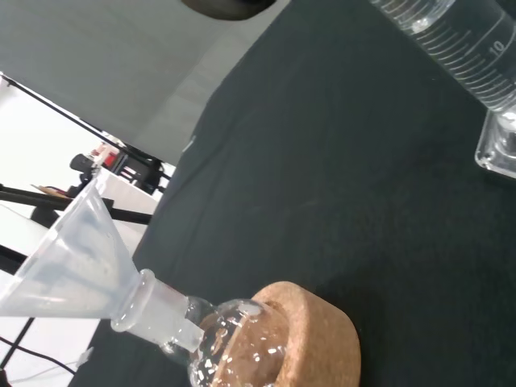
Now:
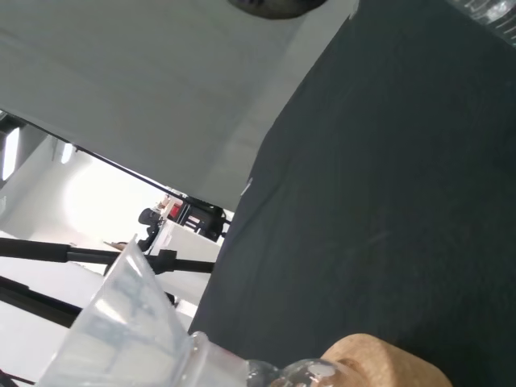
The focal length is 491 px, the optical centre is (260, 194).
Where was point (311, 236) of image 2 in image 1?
[249, 196]
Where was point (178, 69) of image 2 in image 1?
[126, 13]
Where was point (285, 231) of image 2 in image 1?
[224, 190]
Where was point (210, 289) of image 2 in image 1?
[146, 240]
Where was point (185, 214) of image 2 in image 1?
[121, 164]
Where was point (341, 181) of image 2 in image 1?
[282, 148]
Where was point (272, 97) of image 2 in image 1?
[221, 54]
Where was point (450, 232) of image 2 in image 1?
[369, 202]
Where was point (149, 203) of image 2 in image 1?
[82, 150]
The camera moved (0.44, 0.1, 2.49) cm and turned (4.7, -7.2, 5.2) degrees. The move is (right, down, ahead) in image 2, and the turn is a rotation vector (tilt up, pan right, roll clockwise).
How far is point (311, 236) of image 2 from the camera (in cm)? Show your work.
In image 1: (249, 196)
Lens distortion: small
Corrected for the turn = (249, 196) rotated by (-4.7, 7.2, -5.2) degrees = (313, 235)
Parallax in x = 313 - 311 = 2 px, too small to triangulate
Estimated depth ≈ 41.0 cm
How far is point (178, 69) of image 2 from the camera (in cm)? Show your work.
In image 1: (126, 13)
Lens distortion: small
Corrected for the turn = (126, 13) rotated by (-4.7, 7.2, -5.2) degrees = (180, 71)
Parallax in x = 180 - 178 = 2 px, too small to triangulate
Estimated depth ≈ 163.8 cm
